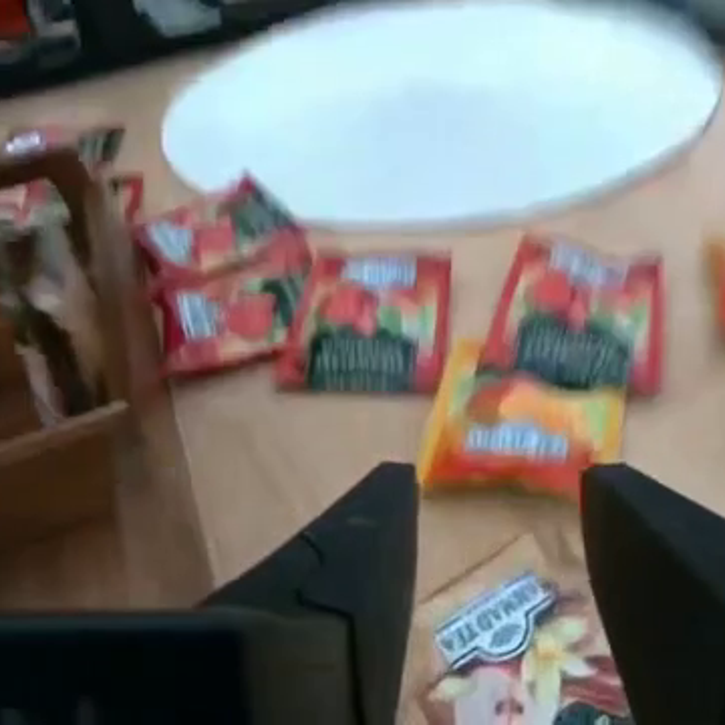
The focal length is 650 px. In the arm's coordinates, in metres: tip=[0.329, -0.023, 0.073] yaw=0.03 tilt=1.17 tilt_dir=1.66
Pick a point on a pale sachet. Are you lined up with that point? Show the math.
Pale sachet: pixel (506, 635)
Where the gripper would land if lowered vertically: (522, 668)
Offset right in the picture ≈ -0.003 m
Offset up in the picture ≈ 0.008 m
Picture right, in the arm's axes = (cos(yaw), sin(yaw)) = (cos(0.03), sin(0.03)) = (1.000, 0.030)
Picture up, in the arm's axes = (-sin(yaw), cos(yaw)) = (-0.030, 1.000)
Move = offset right × picture right + offset up × picture up = -0.003 × (1.000, 0.030) + 0.008 × (-0.030, 1.000) = (-0.003, 0.008) m
Goal = tip + move = (0.329, -0.023) + (-0.003, 0.008) = (0.326, -0.015) m
Distance to move = √((-0.003)² + 0.008²) = 0.009 m
Lined up (within 0.02 m)? 0.009 < 0.02, so yes
